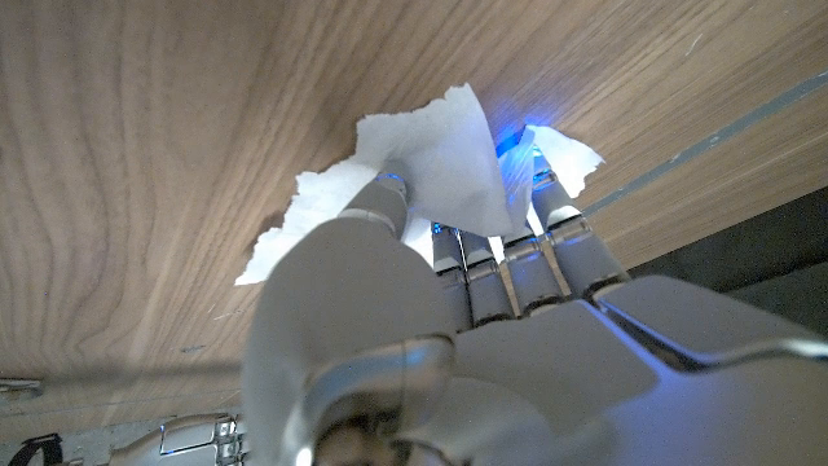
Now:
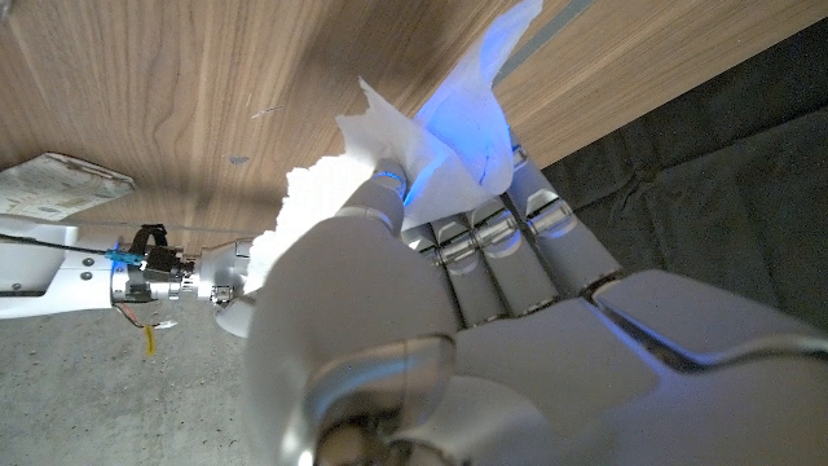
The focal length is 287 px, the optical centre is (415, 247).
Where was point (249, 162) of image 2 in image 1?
[205, 348]
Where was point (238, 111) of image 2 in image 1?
[197, 317]
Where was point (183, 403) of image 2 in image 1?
out of view
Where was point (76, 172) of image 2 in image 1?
out of view
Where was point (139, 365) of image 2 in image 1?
out of view
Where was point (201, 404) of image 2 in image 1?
out of view
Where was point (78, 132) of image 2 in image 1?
out of view
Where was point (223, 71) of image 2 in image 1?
[180, 294]
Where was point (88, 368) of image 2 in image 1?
out of view
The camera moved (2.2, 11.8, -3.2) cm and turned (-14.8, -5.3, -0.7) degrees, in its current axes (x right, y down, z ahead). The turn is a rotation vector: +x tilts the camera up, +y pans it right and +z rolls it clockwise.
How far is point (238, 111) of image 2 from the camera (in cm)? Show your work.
Same point in image 1: (197, 317)
Lens distortion: small, but non-square pixels can throw off triangulation
Depth ≈ 30.3 cm
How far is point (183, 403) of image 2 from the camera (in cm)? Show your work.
Same point in image 1: out of view, so can't triangulate
Depth ≈ 64.4 cm
